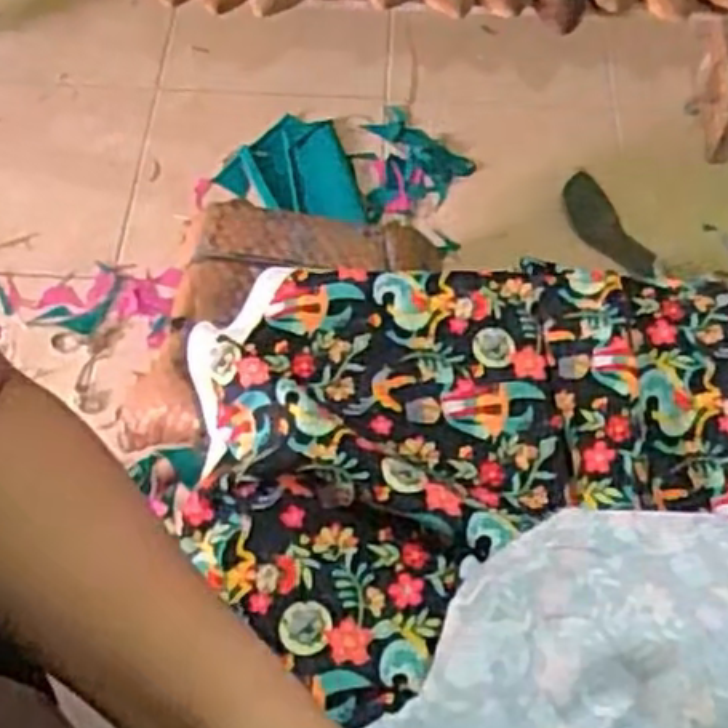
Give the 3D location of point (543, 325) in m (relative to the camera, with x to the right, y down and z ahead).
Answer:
(0.115, -0.026, 0.636)

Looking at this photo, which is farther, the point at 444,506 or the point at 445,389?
the point at 445,389

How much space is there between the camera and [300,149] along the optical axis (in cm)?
159.3

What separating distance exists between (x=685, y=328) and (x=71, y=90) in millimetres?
1315

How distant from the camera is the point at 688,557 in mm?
510

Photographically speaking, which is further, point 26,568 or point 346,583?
point 346,583

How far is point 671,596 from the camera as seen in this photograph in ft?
1.64

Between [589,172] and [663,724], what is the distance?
1.25m

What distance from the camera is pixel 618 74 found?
164.6 centimetres

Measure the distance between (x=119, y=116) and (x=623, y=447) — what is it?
1.27 meters

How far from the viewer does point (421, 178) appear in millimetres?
1553

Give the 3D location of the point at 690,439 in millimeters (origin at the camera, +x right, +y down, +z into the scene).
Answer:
(197, 44, 602)

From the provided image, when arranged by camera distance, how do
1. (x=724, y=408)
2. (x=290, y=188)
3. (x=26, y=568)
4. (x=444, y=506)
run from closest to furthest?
(x=26, y=568) < (x=444, y=506) < (x=724, y=408) < (x=290, y=188)

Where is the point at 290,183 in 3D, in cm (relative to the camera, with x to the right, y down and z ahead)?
(-11.8, -29.4, 159.0)

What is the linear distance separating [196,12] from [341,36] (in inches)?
10.11

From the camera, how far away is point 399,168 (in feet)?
5.13

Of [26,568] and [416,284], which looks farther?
[416,284]

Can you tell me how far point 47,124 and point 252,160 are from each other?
1.209 feet

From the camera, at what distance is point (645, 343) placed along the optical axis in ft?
2.09

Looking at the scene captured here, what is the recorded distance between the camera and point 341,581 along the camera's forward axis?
565mm

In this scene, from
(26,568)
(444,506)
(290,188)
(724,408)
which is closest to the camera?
(26,568)

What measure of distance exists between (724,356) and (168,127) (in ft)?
3.92

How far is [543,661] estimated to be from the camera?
1.652 feet
